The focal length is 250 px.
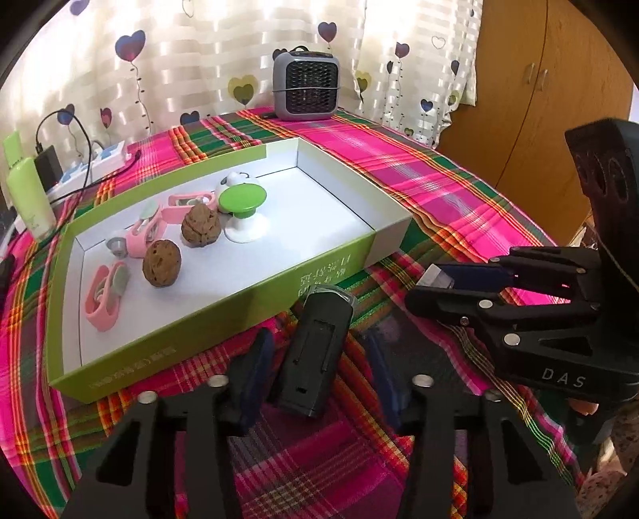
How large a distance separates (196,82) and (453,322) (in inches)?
22.32

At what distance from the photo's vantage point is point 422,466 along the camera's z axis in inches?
1.65

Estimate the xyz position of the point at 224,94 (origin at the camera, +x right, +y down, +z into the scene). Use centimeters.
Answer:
(-21.1, -39.1, 41.1)

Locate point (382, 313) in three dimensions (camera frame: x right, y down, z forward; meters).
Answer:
(0.037, 0.026, 0.143)

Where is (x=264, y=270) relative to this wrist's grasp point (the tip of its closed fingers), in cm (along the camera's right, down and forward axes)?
(-3.6, -3.5, 2.5)

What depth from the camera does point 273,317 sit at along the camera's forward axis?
0.135m

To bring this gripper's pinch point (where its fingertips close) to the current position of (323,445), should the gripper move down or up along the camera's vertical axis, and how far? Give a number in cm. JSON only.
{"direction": "down", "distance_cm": 4.6}

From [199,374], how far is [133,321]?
0.060 m

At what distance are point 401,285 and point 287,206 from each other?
11.1cm

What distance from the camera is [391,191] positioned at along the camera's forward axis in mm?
232

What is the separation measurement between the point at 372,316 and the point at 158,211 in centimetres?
17.5

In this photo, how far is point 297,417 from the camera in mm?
103

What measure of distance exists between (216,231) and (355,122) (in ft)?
1.230

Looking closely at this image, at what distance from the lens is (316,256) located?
0.119 metres

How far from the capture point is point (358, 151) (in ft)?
0.965

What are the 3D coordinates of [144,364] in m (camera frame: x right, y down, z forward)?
(-0.085, 0.045, 0.091)

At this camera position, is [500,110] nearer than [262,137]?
No

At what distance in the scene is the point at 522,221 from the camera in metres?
0.246

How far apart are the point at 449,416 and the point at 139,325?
0.163 m

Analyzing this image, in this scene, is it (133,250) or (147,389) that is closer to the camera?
(147,389)

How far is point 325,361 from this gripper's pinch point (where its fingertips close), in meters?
0.027

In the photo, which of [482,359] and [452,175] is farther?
[452,175]

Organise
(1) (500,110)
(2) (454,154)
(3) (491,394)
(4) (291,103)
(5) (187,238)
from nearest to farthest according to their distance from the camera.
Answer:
(3) (491,394)
(5) (187,238)
(4) (291,103)
(1) (500,110)
(2) (454,154)

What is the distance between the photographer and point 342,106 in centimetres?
55.7

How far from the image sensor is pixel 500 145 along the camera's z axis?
0.665m

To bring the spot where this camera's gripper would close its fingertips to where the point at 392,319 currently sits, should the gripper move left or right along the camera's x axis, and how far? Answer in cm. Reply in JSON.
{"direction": "right", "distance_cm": 4.4}

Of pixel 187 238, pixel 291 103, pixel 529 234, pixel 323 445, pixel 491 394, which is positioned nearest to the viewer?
pixel 491 394
